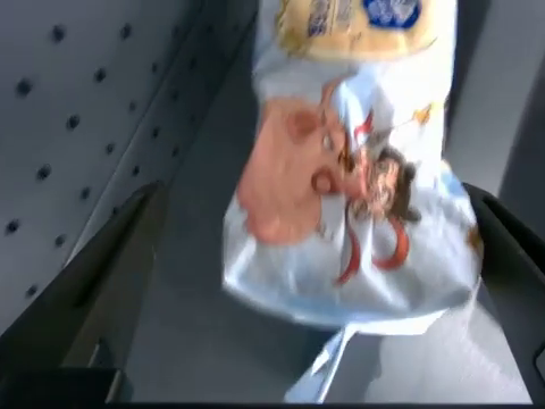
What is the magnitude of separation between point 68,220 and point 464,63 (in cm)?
23.7

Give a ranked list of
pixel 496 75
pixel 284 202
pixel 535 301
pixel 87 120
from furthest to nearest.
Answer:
pixel 496 75 > pixel 87 120 > pixel 284 202 > pixel 535 301

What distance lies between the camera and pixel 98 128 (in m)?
0.171

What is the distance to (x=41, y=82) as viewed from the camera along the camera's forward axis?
0.145m

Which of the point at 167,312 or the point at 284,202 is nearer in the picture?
the point at 284,202

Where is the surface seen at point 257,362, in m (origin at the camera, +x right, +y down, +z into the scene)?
(-0.008, 0.082, 0.193)

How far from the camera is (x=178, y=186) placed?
0.234m

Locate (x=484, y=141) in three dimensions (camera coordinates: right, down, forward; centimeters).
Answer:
(12.0, -3.6, 20.9)

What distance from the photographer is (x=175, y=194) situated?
0.761 ft

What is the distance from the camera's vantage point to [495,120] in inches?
8.37

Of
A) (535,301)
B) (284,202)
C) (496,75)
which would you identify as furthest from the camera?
(496,75)

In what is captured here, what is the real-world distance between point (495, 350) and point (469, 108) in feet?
0.439

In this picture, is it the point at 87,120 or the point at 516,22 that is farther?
the point at 516,22

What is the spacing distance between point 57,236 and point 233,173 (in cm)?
10.3

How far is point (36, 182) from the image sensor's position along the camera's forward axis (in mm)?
152

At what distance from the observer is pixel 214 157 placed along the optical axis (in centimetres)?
23.8

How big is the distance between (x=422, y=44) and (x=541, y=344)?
8.8 cm

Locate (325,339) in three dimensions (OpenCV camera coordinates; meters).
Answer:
(0.027, 0.070, 0.193)

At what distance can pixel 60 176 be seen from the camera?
0.527ft

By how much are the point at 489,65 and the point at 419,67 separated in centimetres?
15.0

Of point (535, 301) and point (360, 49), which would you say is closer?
point (535, 301)

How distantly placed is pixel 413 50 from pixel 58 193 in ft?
0.487

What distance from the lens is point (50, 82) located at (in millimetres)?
148
